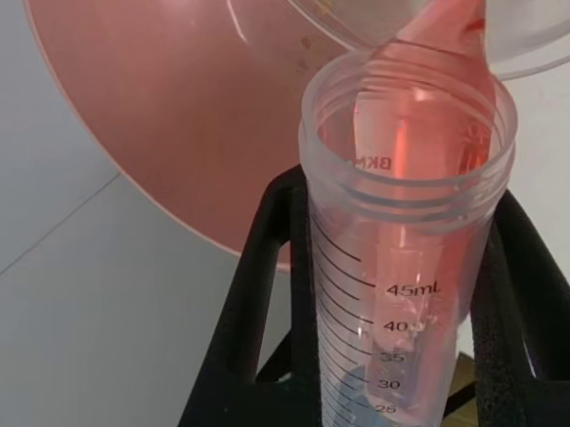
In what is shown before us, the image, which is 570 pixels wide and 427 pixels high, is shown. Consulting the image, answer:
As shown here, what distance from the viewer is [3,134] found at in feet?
1.103

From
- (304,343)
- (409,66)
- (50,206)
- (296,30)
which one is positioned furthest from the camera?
(50,206)

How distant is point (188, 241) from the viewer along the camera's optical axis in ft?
1.790

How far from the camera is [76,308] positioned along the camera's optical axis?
455 mm

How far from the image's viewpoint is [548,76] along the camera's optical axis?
0.217 metres

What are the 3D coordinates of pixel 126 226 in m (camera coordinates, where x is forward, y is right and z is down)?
(0.462, -0.112, 0.009)

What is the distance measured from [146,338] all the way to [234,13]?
1.191 ft

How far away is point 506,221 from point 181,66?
198 mm

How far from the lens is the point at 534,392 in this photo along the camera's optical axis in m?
0.073

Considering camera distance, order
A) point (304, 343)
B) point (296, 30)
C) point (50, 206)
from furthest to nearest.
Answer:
point (50, 206)
point (296, 30)
point (304, 343)

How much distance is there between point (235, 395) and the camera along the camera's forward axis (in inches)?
3.06

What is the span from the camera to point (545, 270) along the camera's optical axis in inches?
3.67

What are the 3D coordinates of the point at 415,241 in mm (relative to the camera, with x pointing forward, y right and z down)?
(97, 20, 4)

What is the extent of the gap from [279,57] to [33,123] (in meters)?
0.156

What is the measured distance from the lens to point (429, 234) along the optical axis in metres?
0.096

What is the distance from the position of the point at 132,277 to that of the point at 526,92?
35.1 cm

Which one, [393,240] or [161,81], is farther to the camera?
[161,81]

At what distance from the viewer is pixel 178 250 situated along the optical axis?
21.19 inches

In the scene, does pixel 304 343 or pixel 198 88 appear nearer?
pixel 304 343

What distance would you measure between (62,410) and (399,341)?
1.450 feet

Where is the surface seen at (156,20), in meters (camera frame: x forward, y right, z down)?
(0.262, -0.052, -0.079)

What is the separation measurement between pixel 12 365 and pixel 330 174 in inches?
15.35

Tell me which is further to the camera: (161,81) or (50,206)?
(50,206)
